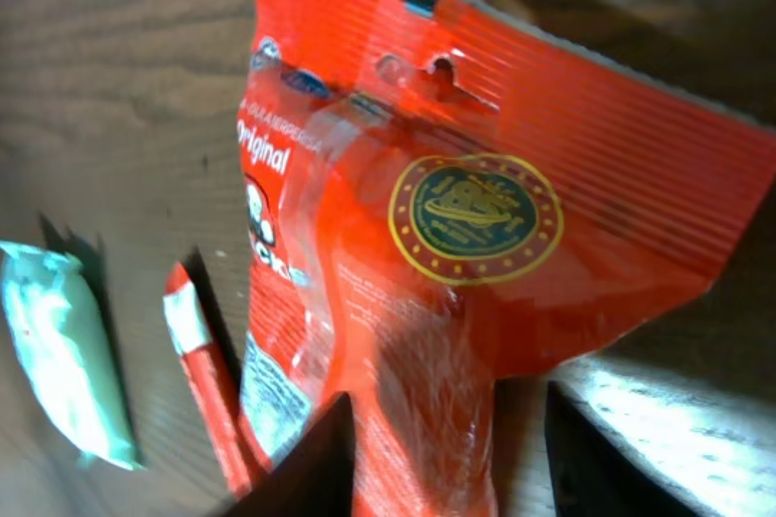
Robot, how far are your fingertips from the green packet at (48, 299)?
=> About 23.8 centimetres.
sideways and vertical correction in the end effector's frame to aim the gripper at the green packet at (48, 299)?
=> Left 19.6 centimetres; down 4.4 centimetres.
